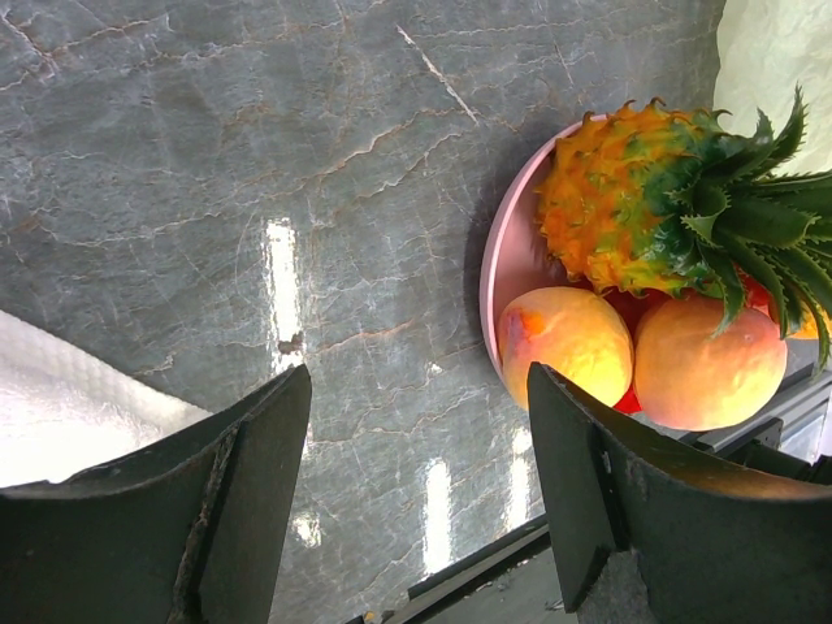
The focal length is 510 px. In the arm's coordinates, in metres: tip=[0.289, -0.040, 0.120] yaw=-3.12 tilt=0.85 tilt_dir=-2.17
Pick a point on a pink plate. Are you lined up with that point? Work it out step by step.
Pink plate: at (518, 267)
Where the gripper would land if lowered vertically: (286, 309)
Offset right in the image ≈ 0.146 m
Offset up in the image ≈ 0.011 m
Image right, in the arm's axes = (cos(yaw), sin(yaw)) = (cos(-3.12), sin(-3.12)) = (-1.000, -0.022)
Image up, in the arm's axes = (-sin(yaw), cos(yaw)) = (0.022, -1.000)
Move = offset right × image right + offset up × image up = 0.146 × (-1.000, -0.022) + 0.011 × (0.022, -1.000) = (-0.146, -0.014) m
Goal = tip + move = (0.289, -0.040) + (-0.146, -0.014) = (0.143, -0.054) m
Distance to move = √((-0.146)² + (-0.014)²) = 0.147 m
Lined up (within 0.02 m)? 0.147 ≥ 0.02, so no
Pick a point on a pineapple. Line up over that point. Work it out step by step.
Pineapple: at (666, 202)
Where the gripper would land if lowered vertically: (286, 309)
Offset right in the image ≈ 0.141 m
Offset up in the image ≈ 0.050 m
Image right, in the arm's axes = (cos(yaw), sin(yaw)) = (cos(-3.12), sin(-3.12)) = (-1.000, -0.022)
Image up, in the arm's axes = (-sin(yaw), cos(yaw)) = (0.022, -1.000)
Move = offset right × image right + offset up × image up = 0.141 × (-1.000, -0.022) + 0.050 × (0.022, -1.000) = (-0.140, -0.053) m
Goal = tip + move = (0.289, -0.040) + (-0.140, -0.053) = (0.149, -0.093) m
Distance to move = √((-0.140)² + (-0.053)²) = 0.150 m
Lined up already (within 0.02 m)? 0.150 ≥ 0.02, so no
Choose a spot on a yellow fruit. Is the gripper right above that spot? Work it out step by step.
Yellow fruit: at (564, 328)
Where the gripper would land if lowered vertically: (286, 309)
Offset right in the image ≈ 0.121 m
Offset up in the image ≈ -0.013 m
Image right, in the arm's axes = (cos(yaw), sin(yaw)) = (cos(-3.12), sin(-3.12)) = (-1.000, -0.022)
Image up, in the arm's axes = (-sin(yaw), cos(yaw)) = (0.022, -1.000)
Move = offset right × image right + offset up × image up = 0.121 × (-1.000, -0.022) + (-0.013) × (0.022, -1.000) = (-0.121, 0.010) m
Goal = tip + move = (0.289, -0.040) + (-0.121, 0.010) = (0.168, -0.030) m
Distance to move = √((-0.121)² + 0.010²) = 0.121 m
Lined up (within 0.02 m)? 0.121 ≥ 0.02, so no
